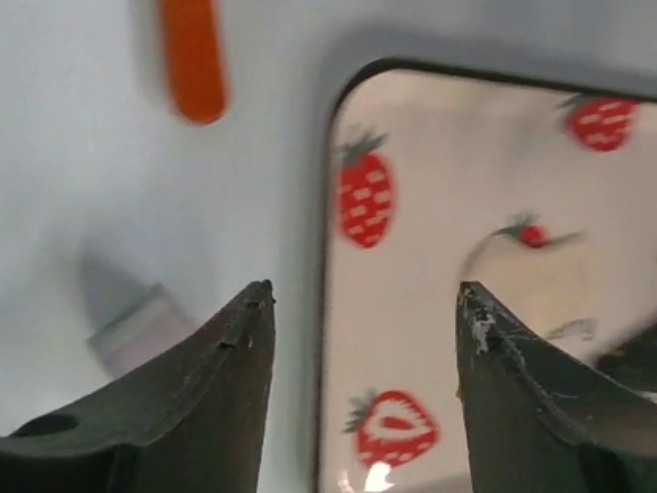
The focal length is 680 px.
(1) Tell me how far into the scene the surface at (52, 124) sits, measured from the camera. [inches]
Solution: About 11.1 inches
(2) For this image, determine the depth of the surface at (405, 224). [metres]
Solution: About 0.375 metres
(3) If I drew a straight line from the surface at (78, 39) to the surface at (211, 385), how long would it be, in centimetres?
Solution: About 23.4 centimetres
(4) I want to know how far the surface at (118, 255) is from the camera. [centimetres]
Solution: About 30.2 centimetres
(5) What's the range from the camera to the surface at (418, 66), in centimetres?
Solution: About 35.1 centimetres
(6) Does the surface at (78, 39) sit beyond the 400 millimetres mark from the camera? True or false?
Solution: False
